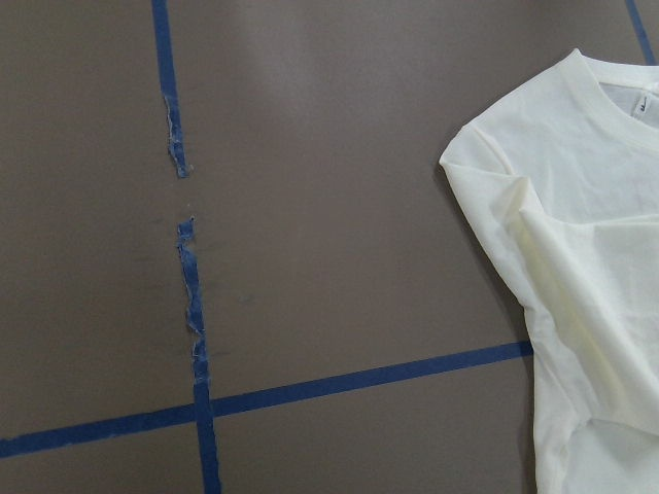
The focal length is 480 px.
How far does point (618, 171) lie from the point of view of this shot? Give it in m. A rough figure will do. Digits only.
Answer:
0.37
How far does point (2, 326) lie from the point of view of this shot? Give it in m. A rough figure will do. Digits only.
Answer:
0.27
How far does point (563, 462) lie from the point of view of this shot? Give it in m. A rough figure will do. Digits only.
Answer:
0.30
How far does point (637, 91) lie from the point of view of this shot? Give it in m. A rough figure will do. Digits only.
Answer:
0.39
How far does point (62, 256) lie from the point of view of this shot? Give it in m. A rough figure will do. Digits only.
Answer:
0.28
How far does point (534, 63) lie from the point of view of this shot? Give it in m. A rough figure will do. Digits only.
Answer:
0.38
